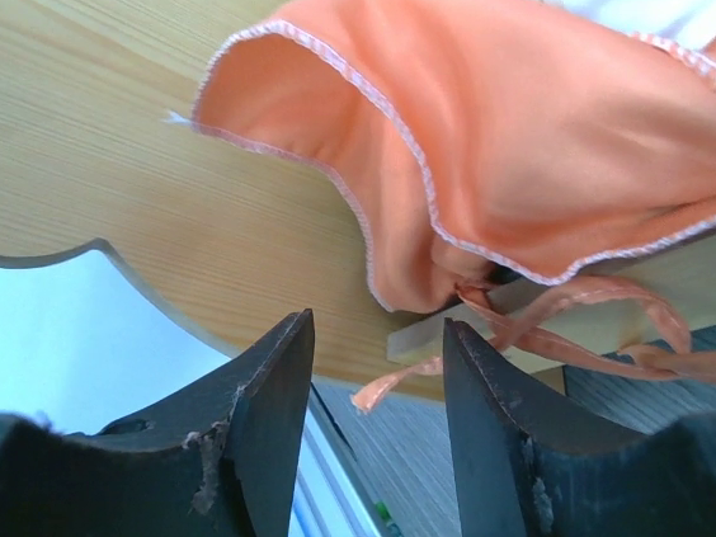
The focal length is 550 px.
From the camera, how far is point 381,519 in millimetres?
343

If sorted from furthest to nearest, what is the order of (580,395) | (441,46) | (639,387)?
(580,395) → (639,387) → (441,46)

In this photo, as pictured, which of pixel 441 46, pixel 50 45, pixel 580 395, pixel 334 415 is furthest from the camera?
pixel 334 415

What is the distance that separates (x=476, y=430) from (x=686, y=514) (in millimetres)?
58

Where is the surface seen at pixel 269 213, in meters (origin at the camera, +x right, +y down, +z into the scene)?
(-0.030, -0.019, 0.192)

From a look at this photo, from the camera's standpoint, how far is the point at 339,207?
0.21 metres

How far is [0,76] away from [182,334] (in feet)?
1.15

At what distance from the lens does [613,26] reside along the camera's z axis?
10.6 centimetres

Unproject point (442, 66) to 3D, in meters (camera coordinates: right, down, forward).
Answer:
(0.019, -0.046, 0.123)

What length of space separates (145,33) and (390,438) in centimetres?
26.4

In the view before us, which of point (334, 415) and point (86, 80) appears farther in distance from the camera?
point (334, 415)

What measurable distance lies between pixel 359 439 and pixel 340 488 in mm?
39

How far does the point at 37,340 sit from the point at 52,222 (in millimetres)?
341

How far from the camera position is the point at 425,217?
0.15 meters

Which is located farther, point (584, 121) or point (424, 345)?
point (424, 345)

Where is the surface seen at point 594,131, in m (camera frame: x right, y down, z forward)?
(0.044, -0.026, 0.100)

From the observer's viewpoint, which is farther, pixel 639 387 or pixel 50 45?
pixel 639 387

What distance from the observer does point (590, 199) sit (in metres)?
0.11

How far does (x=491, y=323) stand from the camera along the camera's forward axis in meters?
0.15

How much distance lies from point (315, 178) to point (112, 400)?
0.37 meters

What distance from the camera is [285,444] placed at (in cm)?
11.0

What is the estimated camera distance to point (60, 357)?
452 mm

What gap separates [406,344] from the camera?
0.19m
